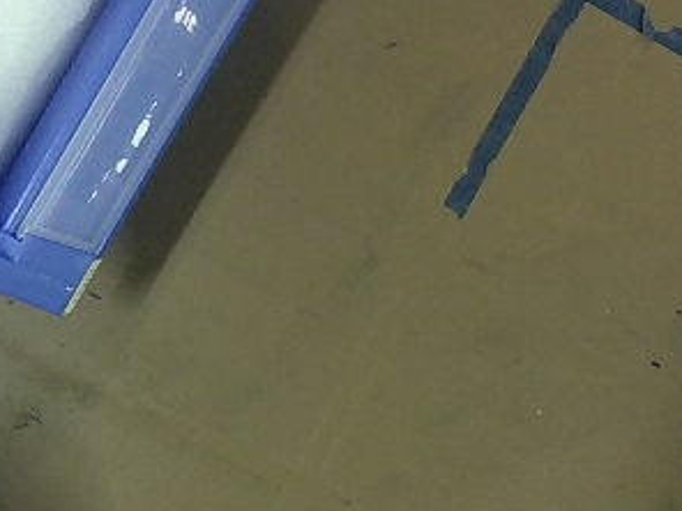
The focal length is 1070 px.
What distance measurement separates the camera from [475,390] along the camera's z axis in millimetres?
462

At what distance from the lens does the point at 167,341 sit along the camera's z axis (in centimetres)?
45.1

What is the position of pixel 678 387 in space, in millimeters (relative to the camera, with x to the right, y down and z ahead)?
(146, 58, 469)

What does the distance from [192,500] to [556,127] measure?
0.222 metres

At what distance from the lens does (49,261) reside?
389mm

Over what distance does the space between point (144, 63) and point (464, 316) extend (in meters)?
0.173

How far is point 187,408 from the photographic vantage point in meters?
0.454

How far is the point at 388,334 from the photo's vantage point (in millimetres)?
458

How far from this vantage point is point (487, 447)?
46.4 centimetres

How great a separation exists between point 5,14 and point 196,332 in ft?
0.482

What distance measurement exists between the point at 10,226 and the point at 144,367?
0.099 m

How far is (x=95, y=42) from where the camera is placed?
0.403 meters

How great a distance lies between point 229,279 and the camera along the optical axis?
0.452m

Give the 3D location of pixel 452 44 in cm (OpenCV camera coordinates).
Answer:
(4.5, -8.6, 45.3)

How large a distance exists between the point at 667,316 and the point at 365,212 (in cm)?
13.8

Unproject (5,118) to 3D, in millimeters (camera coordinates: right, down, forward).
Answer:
(-129, -53, 411)

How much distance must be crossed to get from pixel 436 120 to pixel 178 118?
4.45 inches

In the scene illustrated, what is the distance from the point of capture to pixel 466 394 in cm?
46.2
